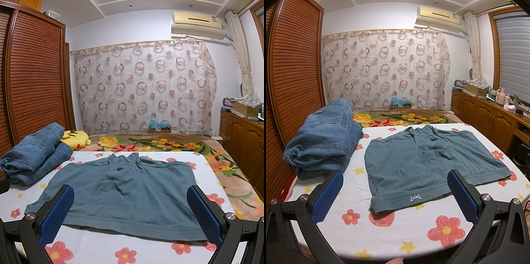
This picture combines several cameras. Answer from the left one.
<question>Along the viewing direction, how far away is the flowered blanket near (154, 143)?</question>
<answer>126.3 cm</answer>
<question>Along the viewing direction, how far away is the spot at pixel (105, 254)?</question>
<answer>15.0 cm</answer>
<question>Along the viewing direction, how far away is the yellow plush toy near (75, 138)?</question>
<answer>111.1 cm</answer>
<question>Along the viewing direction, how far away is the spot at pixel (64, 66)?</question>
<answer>121.1 cm</answer>
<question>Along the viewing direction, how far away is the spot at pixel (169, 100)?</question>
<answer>201.5 cm</answer>
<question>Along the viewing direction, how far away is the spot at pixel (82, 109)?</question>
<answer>222.0 cm</answer>
